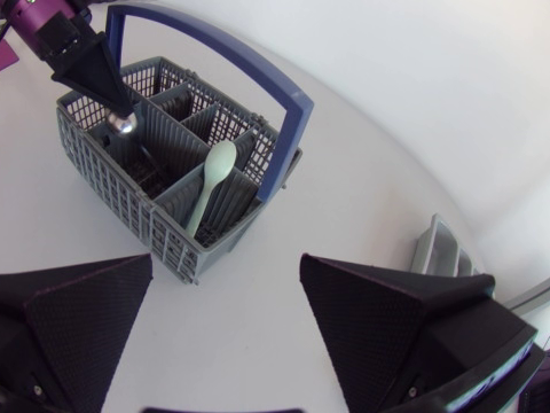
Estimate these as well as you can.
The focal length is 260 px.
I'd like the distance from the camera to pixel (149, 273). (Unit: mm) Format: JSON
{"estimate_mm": 96}
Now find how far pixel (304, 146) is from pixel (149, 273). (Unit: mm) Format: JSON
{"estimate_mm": 402}
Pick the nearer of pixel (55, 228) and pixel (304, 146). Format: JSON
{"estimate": "pixel (55, 228)"}
